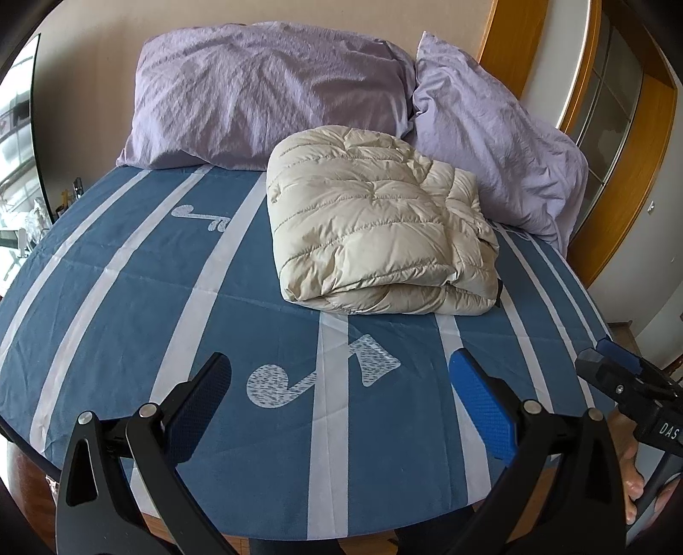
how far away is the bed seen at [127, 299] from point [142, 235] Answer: about 0.104m
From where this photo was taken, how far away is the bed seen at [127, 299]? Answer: about 0.190m
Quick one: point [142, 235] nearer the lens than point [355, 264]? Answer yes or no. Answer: no
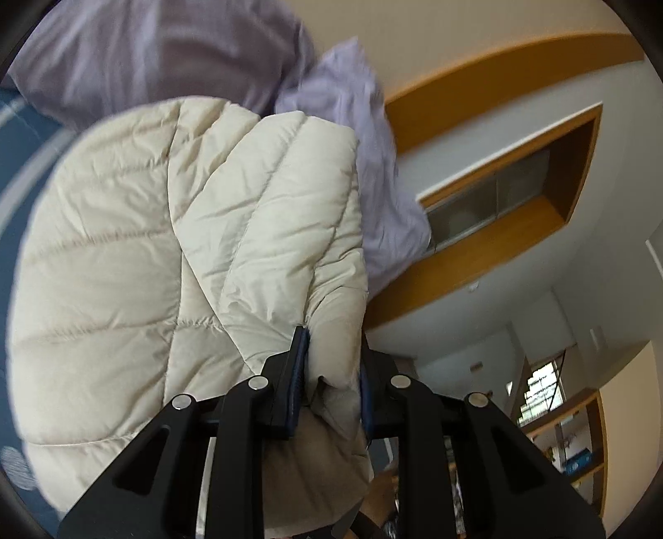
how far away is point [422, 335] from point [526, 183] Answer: about 1.589m
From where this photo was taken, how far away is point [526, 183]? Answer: about 1.076m
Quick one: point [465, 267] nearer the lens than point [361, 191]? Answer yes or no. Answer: no
